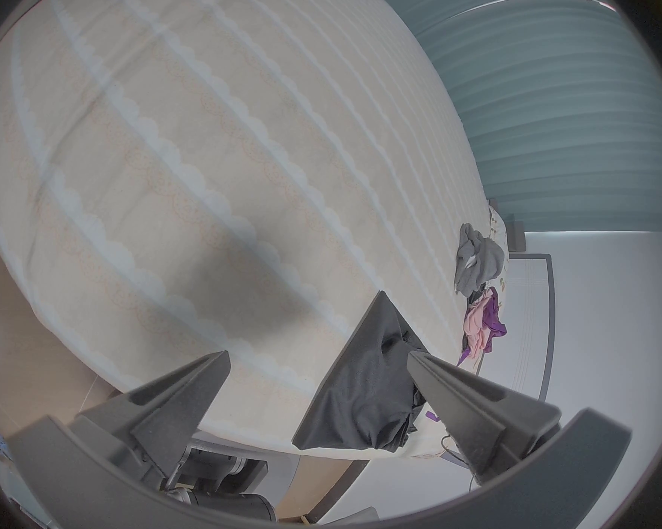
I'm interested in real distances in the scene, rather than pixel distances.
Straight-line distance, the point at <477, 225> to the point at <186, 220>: 992 mm.
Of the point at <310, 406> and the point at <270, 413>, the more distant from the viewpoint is the point at <310, 406>.
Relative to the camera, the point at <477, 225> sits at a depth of 743 mm.
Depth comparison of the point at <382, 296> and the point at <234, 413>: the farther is the point at <382, 296>.
